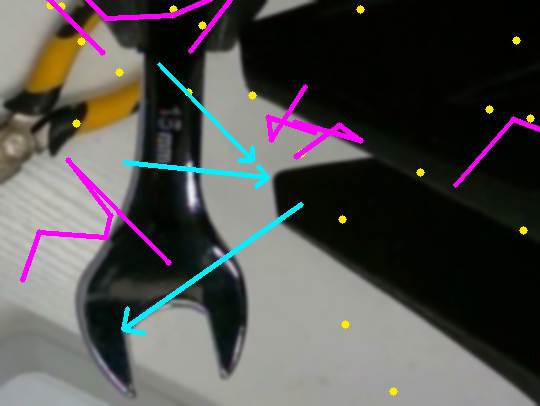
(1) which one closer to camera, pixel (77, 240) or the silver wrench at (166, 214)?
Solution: silver wrench at (166, 214)
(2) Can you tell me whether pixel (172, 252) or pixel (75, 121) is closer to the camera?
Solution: pixel (172, 252)
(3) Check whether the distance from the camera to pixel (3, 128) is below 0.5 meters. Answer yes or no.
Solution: yes
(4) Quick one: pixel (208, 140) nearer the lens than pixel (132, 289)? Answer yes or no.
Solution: no
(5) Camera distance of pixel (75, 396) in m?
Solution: 0.348
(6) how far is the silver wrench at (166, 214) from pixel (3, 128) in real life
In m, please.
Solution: 0.182
